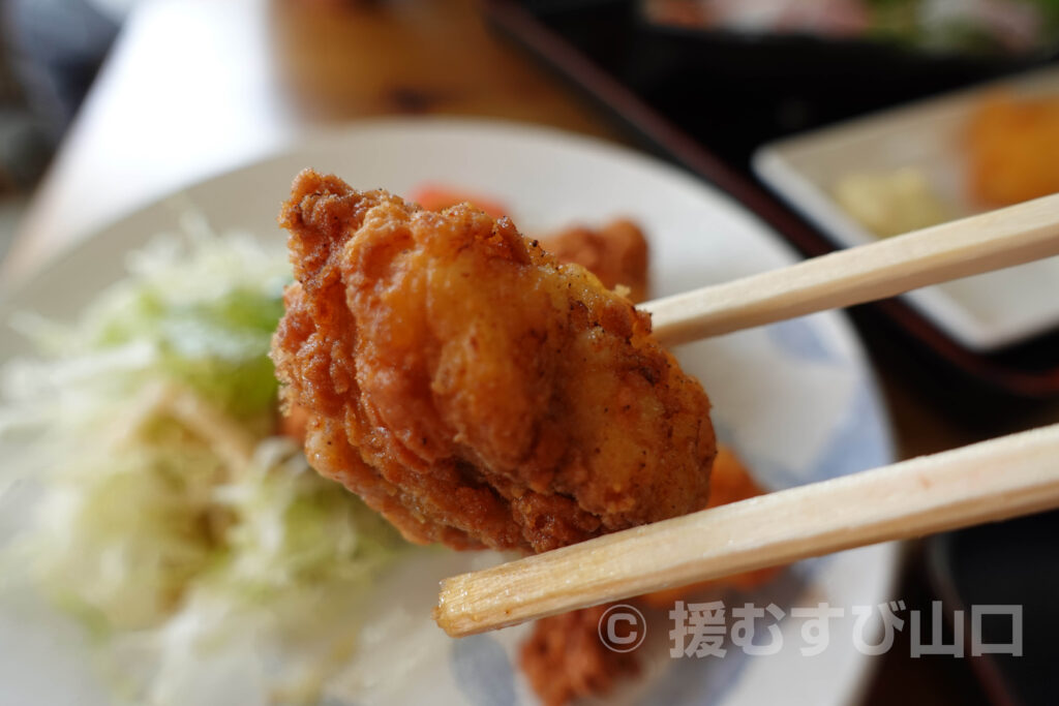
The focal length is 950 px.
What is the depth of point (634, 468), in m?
0.098
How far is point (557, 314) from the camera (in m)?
0.098
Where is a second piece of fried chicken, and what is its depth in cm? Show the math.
Location: (479, 377)
Edge pixels: (292, 259), (698, 508)
Size in the image = √((698 − 292)² + (508 − 259)²) = 476 px
Physical size ≈ 4.9 cm
Distance = focal length × physical size ÷ size in the image = 950 × 4.9 ÷ 476 = 9.8 cm
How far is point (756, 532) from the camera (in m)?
0.094
